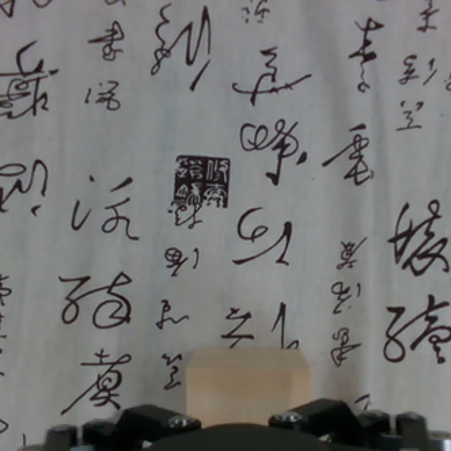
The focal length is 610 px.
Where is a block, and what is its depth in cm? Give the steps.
Pixel: (247, 382)
Edge pixels: (185, 387), (311, 387)
Size in the image = 311 - 185 = 126 px
True size ~ 6.1 cm
Distance = focal length * true size / size in the image = 610 * 6.1 / 126 = 29.5 cm
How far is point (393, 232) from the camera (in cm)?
34.6
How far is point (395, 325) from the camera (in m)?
0.348
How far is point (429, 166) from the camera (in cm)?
34.6
